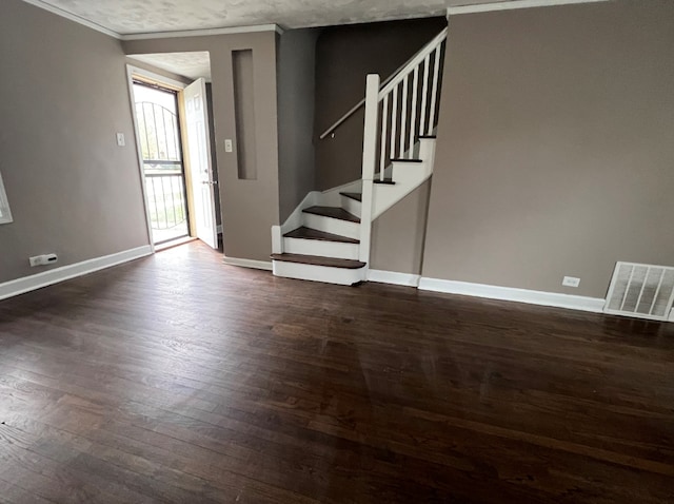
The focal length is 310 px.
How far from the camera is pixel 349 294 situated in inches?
117

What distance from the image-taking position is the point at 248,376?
1782 mm

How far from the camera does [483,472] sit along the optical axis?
126 cm

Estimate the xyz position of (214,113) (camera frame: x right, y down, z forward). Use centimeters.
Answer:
(-133, -150, 333)

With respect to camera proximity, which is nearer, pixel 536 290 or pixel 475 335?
pixel 475 335

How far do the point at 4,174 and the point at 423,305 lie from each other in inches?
149

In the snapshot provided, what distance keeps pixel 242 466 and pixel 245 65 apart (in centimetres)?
347

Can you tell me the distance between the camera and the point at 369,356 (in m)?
2.01

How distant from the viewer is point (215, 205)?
15.0 ft

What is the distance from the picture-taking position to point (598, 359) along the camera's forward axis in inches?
81.0

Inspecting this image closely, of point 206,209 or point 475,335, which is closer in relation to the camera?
point 475,335

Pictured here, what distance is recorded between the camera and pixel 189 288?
3.00m

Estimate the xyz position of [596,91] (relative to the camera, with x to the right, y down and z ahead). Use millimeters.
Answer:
(2011, -1244, 2379)

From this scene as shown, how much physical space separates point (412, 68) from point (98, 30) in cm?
318

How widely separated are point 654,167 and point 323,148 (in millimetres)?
3245

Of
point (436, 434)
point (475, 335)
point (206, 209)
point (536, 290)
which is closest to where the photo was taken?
point (436, 434)

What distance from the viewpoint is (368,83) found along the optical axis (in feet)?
9.37

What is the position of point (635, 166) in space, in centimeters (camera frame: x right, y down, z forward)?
(235, -68, 242)

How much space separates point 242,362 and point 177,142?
391 cm

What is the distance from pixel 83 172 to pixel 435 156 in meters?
3.56

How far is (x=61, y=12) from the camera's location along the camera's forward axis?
2791 mm

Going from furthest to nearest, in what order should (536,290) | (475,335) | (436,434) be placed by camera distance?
(536,290) → (475,335) → (436,434)
